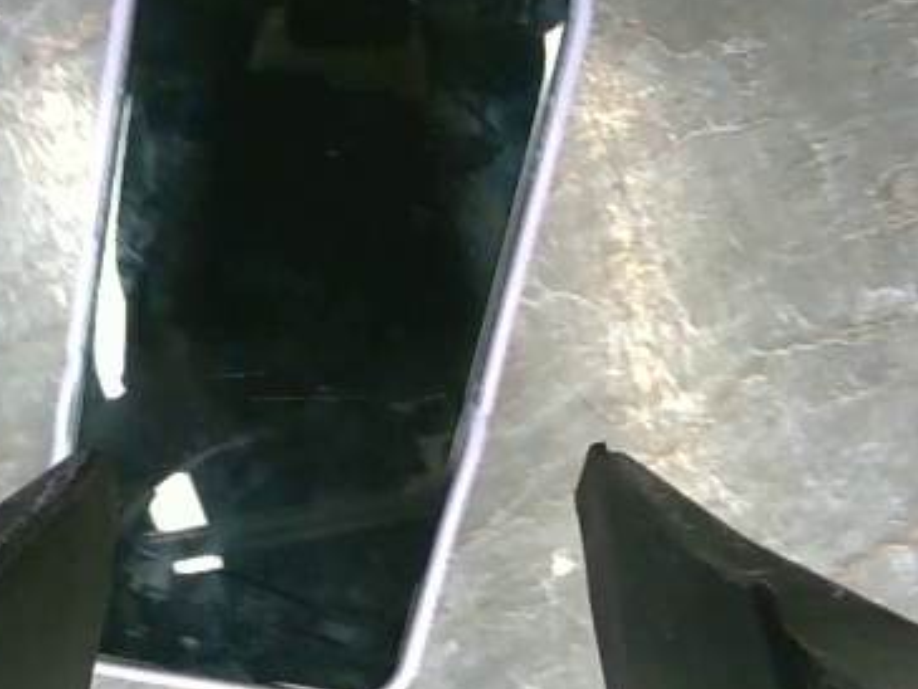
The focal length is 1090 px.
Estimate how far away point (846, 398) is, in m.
0.211
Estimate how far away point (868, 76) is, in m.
0.192
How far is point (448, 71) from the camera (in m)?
0.185
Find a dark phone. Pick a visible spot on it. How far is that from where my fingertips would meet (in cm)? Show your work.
Where the fingertips would meet: at (348, 481), depth ≈ 14.9 cm
Dark phone: at (348, 21), depth ≈ 18.1 cm
Forward = object depth - fingertip depth = 18.1 - 14.9 = 3.2 cm
Right of the fingertips ≈ 0.0 cm
Down from the fingertips ≈ -7.3 cm
Total distance = sqrt(forward^2 + right^2 + down^2) = sqrt(3.2^2 + 0.0^2 + (-7.3)^2) = 8.0 cm
